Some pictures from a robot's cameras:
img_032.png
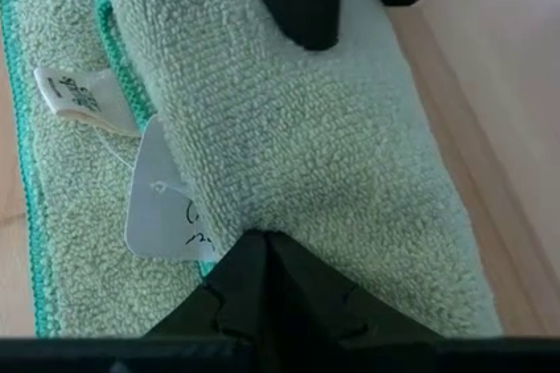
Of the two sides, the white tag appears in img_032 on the left.
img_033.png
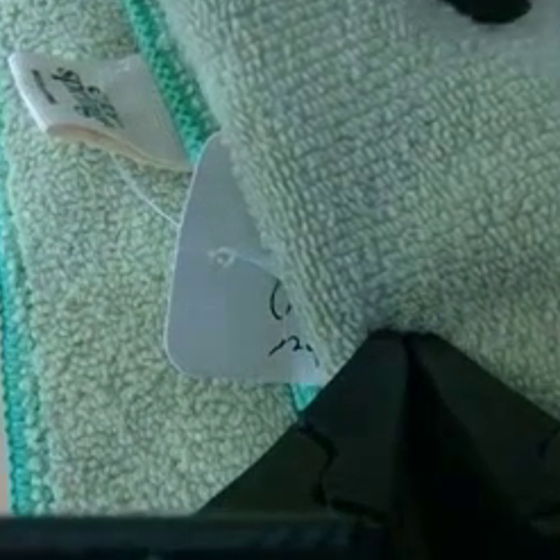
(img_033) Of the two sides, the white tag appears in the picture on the left.
